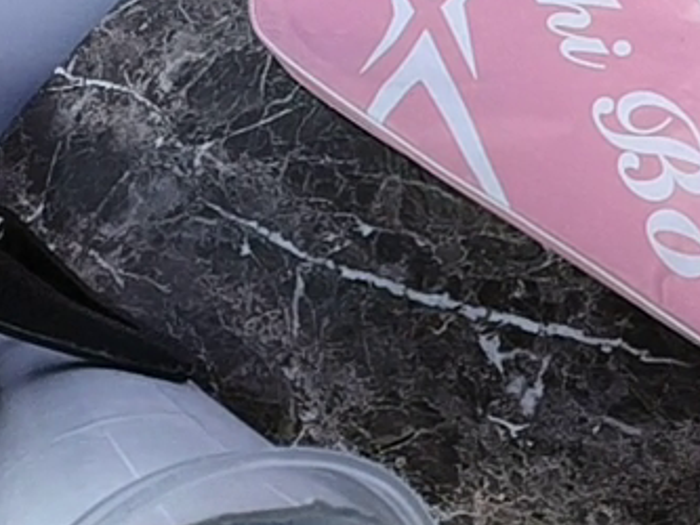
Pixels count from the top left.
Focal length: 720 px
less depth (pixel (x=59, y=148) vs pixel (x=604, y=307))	pixel (x=604, y=307)
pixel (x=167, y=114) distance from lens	0.477 meters
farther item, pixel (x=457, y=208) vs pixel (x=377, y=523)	pixel (x=457, y=208)
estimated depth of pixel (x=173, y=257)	0.415 meters
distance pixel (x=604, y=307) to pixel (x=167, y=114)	0.319 meters
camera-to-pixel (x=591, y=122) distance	0.339 meters
